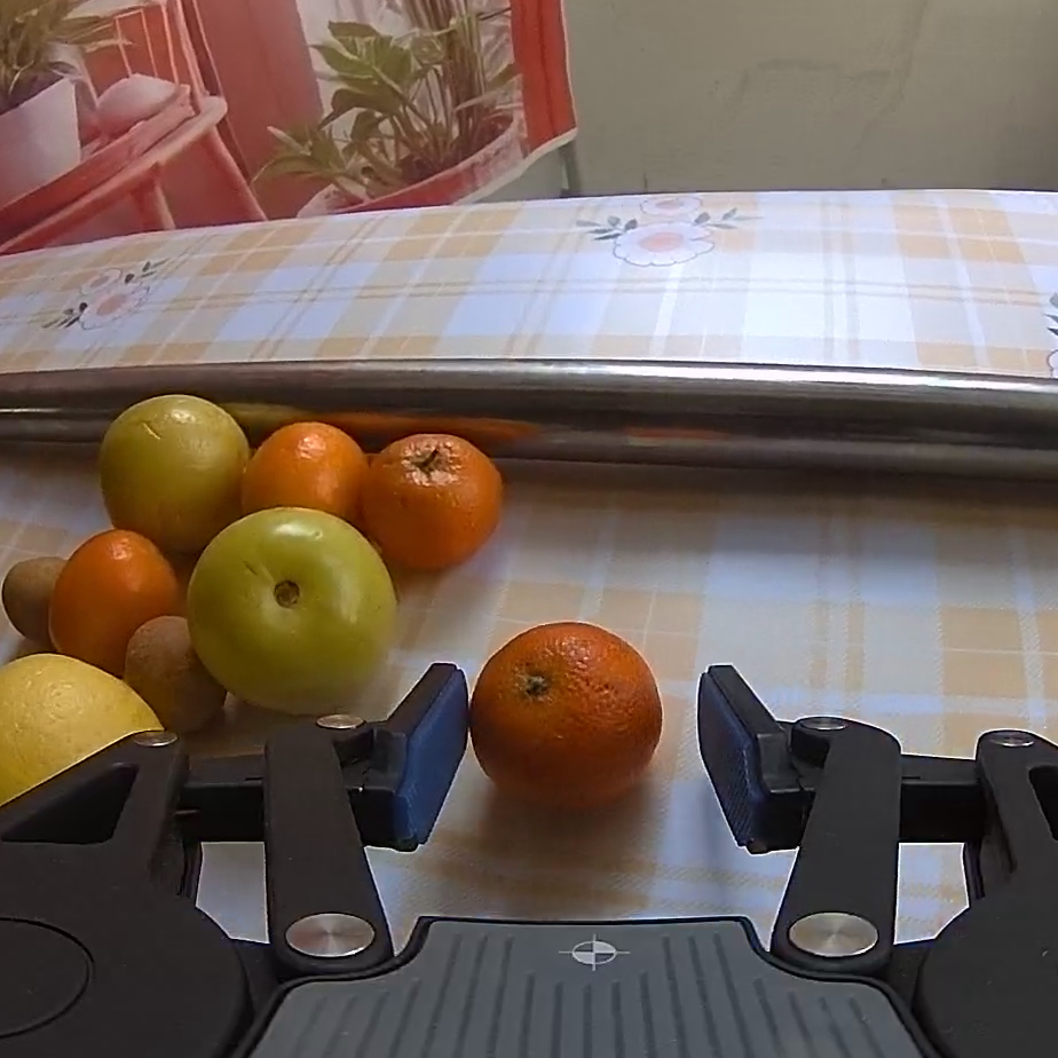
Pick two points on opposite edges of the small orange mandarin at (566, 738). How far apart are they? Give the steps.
Real size ≈ 3.6 cm
Opposite edges: (566, 622), (566, 808)
Apparent size = 808 - 622 = 186 px
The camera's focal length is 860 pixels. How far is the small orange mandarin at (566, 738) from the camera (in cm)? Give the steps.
Distance = focal length × real size / apparent size = 860 × 3.6 / 186 = 16.6 cm
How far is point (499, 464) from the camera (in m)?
0.24
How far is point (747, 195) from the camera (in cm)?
35.6
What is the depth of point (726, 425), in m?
0.21
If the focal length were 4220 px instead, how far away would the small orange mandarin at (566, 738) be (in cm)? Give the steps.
Distance = focal length × real size / apparent size = 4220 × 3.6 / 186 = 81.7 cm
